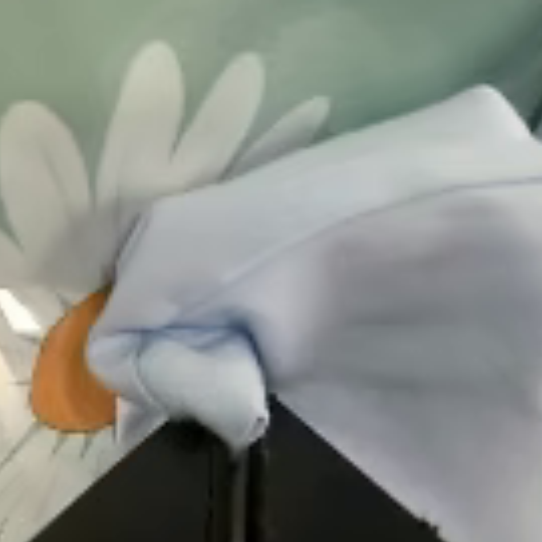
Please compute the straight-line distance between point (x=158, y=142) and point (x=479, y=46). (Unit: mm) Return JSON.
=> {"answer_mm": 82}
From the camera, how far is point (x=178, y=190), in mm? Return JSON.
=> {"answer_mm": 168}
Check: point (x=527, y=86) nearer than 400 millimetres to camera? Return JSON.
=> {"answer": true}
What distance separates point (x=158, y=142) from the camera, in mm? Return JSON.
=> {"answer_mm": 159}
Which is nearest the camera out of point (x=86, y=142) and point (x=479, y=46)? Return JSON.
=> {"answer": "point (x=86, y=142)"}
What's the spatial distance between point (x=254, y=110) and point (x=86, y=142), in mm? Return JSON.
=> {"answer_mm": 35}
